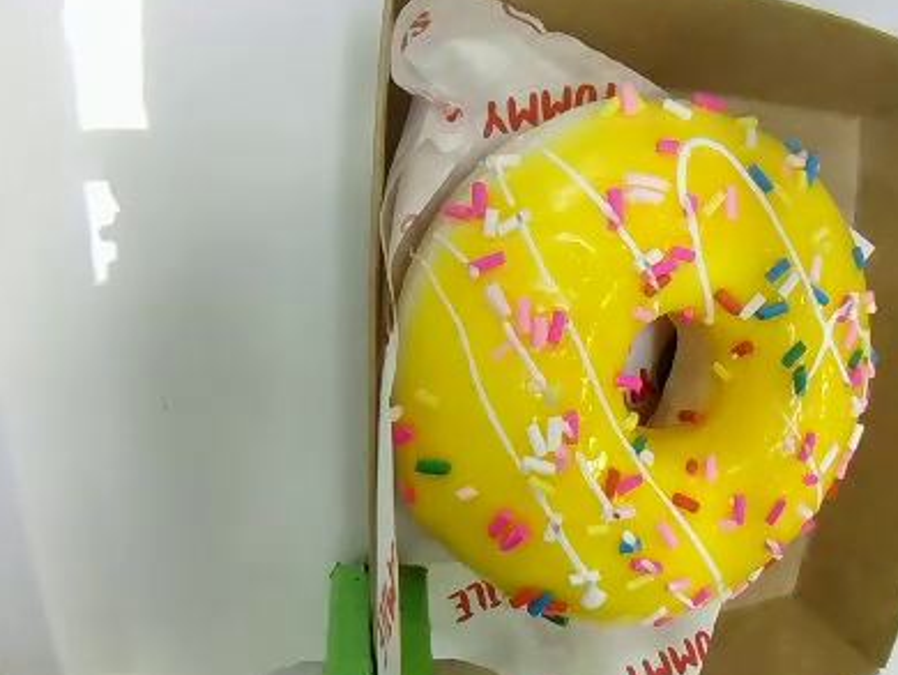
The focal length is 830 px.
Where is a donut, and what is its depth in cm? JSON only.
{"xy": [634, 215], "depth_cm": 11.2}
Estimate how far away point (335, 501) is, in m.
0.15
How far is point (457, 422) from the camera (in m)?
0.12
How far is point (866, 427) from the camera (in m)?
0.17
